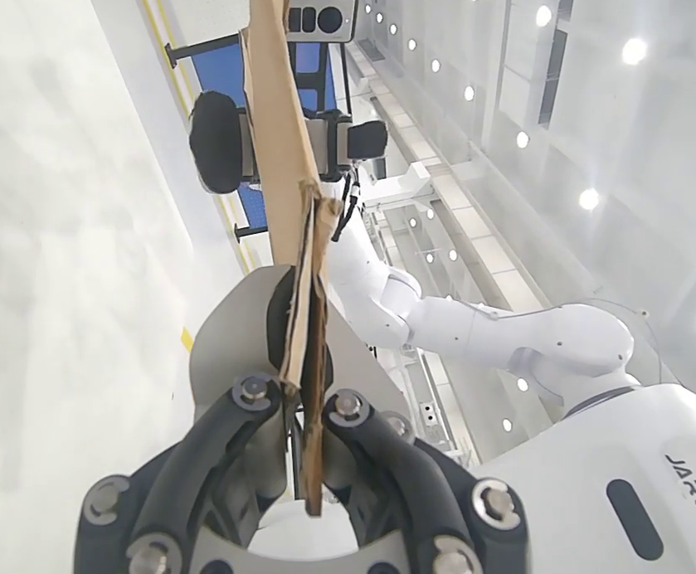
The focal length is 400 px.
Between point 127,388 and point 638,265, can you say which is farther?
point 638,265

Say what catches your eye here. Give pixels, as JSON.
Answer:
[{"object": "carton", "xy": [279, 130]}]

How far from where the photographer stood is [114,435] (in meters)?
0.325

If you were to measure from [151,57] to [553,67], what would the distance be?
462.4 centimetres

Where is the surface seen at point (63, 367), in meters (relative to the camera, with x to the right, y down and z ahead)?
(-0.216, 0.061, 0.274)

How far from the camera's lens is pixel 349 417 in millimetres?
88

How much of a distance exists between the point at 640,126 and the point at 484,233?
2.420 meters

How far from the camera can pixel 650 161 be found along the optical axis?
13.545 ft

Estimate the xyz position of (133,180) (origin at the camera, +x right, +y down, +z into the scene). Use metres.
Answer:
(-0.256, -0.129, 0.452)

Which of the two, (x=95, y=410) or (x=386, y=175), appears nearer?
(x=95, y=410)

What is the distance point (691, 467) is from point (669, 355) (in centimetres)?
511.3

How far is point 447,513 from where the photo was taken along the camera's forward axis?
0.069m

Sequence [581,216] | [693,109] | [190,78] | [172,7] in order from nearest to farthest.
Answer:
[172,7]
[190,78]
[693,109]
[581,216]

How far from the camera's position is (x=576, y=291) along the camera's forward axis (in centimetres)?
521.0

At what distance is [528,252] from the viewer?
584.3 centimetres

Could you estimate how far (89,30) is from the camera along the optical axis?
1.286ft

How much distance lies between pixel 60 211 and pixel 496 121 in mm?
6460

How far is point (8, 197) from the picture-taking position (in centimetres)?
24.5
